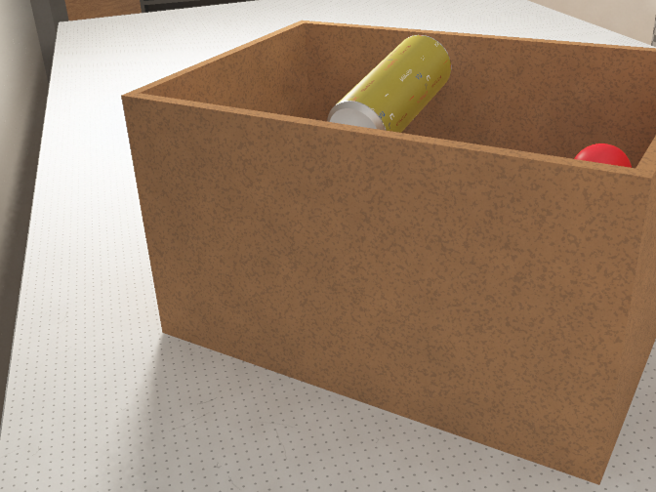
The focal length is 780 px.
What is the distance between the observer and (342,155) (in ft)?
1.665

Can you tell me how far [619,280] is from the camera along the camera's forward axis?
1.467 feet

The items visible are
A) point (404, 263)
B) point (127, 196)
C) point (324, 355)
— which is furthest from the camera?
point (127, 196)

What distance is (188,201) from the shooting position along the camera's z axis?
1.972 ft

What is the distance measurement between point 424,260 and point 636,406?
0.212 meters

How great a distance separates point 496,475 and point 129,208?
56.9 centimetres

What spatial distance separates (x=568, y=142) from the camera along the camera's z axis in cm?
68.8

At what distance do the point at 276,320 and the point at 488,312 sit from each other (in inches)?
7.04

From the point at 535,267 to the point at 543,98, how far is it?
0.858 ft

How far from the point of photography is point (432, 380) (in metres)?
0.553

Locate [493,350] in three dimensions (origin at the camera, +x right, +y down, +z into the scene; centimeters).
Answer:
(10.8, 6.9, 51.4)

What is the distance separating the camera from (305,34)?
0.776 metres

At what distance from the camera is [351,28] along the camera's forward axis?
2.450 ft

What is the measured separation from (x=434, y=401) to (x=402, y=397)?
26 mm

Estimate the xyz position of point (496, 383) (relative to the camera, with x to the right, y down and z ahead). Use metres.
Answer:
(0.113, 0.092, 0.525)

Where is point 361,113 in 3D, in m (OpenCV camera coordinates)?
(0.026, -0.101, 0.593)

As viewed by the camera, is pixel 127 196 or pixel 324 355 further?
pixel 127 196

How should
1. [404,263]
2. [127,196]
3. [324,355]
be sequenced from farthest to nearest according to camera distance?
[127,196], [324,355], [404,263]

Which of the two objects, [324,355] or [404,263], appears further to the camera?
[324,355]

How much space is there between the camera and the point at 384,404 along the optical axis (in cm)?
58.8

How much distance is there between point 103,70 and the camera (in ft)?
4.852

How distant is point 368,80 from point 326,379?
239mm
